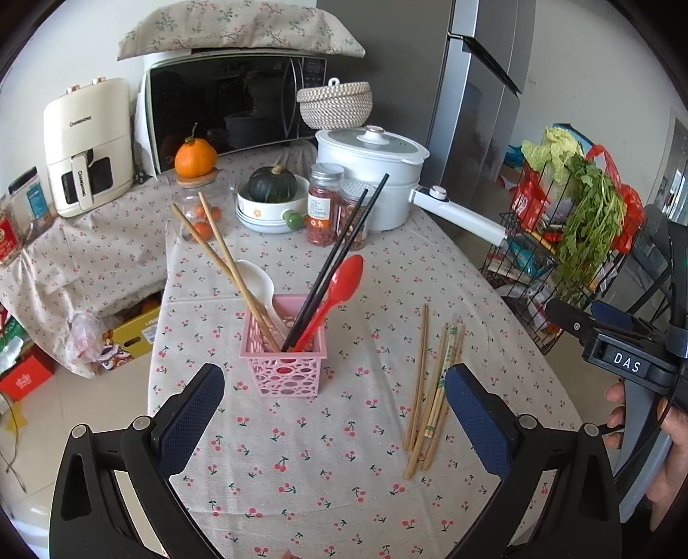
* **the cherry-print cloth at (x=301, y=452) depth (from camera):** 244 mm.
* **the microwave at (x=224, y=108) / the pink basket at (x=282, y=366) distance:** 556 mm.
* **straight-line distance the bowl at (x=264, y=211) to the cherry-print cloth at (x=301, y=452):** 393 mm.
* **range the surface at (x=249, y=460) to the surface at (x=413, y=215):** 615 mm.
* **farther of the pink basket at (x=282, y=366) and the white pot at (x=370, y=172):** The white pot.
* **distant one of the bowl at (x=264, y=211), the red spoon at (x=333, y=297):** The bowl.
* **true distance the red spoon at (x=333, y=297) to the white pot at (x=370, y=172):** 308 mm.
